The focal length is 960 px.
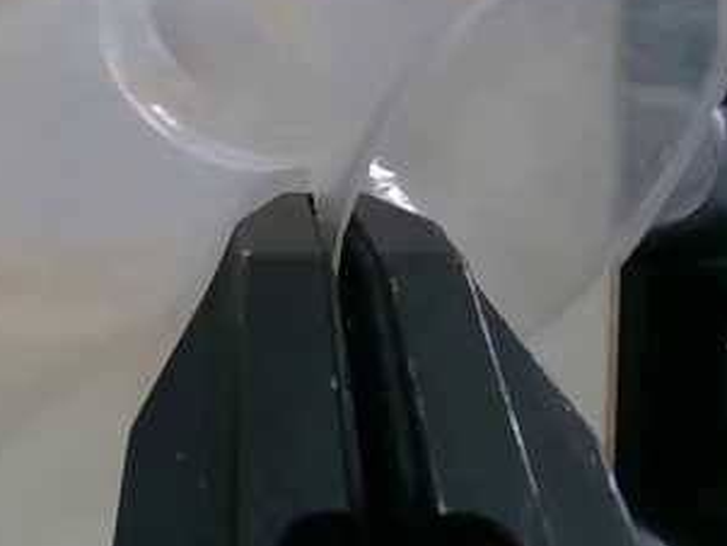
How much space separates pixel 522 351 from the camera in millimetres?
73

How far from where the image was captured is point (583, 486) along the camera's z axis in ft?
0.214

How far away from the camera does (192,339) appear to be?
7.2cm

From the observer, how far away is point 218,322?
0.072 m

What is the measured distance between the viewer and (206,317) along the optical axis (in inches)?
2.90

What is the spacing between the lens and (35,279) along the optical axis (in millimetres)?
230

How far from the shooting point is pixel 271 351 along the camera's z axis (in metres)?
0.068

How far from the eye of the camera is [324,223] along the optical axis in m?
0.088

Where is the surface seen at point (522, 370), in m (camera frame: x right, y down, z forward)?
(0.011, 0.007, 0.071)

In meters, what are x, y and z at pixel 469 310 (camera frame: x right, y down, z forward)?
(0.008, 0.003, 0.074)

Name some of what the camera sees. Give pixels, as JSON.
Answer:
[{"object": "funnel", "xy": [544, 124]}]

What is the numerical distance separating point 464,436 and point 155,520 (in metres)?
0.021
